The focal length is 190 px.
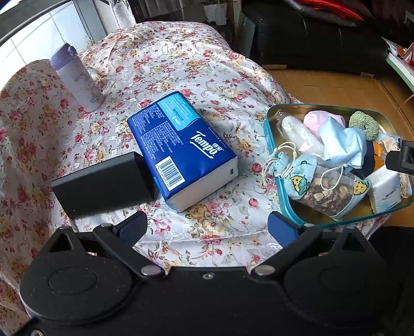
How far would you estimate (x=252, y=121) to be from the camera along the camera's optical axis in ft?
0.941

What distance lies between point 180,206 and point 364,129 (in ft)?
1.045

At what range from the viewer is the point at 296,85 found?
0.871 meters

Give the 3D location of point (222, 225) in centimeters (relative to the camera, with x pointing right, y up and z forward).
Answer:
(1.6, -6.9, 22.4)

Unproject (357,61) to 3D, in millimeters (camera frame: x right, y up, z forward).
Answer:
(925, 667, 791)

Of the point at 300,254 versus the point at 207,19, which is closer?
the point at 300,254

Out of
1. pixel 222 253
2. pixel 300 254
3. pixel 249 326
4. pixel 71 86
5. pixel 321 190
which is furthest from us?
pixel 71 86

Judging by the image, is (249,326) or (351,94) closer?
(249,326)

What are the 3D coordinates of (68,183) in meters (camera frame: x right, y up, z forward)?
(-0.197, -0.021, 0.217)

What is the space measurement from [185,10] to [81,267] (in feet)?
3.303

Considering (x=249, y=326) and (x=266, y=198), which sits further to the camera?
(x=266, y=198)

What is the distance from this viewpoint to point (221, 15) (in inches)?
31.54

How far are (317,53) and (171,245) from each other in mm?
1129

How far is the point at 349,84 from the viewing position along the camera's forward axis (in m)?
0.859

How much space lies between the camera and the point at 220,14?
79.2 centimetres

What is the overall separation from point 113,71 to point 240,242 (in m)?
0.523

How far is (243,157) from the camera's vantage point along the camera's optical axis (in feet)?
0.882

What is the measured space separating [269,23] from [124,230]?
98.0cm

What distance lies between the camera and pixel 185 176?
0.200 meters

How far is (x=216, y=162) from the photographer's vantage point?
0.669 ft

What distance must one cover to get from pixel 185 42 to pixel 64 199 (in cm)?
45.3

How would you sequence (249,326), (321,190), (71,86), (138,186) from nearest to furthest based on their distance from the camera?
(249,326) → (321,190) → (138,186) → (71,86)

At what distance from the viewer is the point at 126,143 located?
1.014 feet
